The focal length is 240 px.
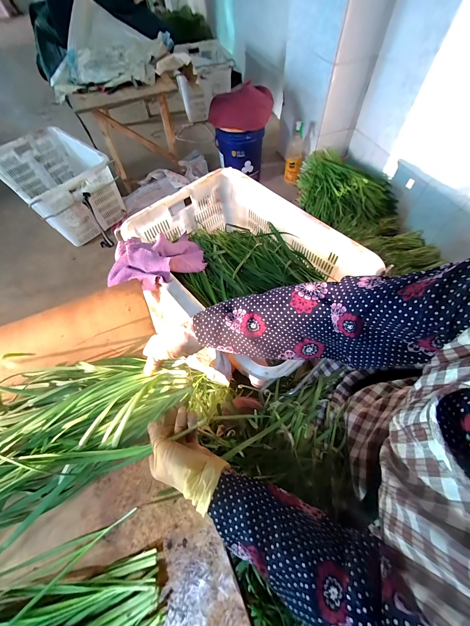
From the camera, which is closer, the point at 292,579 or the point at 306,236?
the point at 292,579

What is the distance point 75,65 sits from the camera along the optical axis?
45.92 inches

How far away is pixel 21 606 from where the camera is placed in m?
0.29

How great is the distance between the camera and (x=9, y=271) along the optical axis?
1.55 metres

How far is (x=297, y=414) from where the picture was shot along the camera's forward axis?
0.49m

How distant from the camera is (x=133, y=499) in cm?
35.1

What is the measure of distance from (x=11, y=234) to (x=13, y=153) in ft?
1.77

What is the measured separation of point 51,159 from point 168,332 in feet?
5.58

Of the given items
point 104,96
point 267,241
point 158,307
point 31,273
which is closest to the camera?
point 158,307

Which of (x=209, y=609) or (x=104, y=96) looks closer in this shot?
(x=209, y=609)

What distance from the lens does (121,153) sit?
1471 millimetres

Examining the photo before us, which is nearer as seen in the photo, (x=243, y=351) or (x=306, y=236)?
(x=243, y=351)

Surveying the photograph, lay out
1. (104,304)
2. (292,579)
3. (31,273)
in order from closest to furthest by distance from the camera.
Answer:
(292,579)
(104,304)
(31,273)

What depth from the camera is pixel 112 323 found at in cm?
50.0

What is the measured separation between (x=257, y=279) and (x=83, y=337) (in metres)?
0.52

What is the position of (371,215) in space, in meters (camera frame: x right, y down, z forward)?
(0.756, -0.538, 1.320)

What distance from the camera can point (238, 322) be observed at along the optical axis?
36.1 centimetres

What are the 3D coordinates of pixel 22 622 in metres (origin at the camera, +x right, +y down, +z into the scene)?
(-0.249, 0.364, 0.281)

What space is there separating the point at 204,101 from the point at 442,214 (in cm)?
200.3

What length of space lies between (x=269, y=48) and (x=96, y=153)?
1.72 metres

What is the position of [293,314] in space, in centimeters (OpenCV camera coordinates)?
(8.2, 0.3, 33.7)

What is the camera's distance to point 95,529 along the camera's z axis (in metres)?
0.34

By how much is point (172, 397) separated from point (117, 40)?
1.83 m
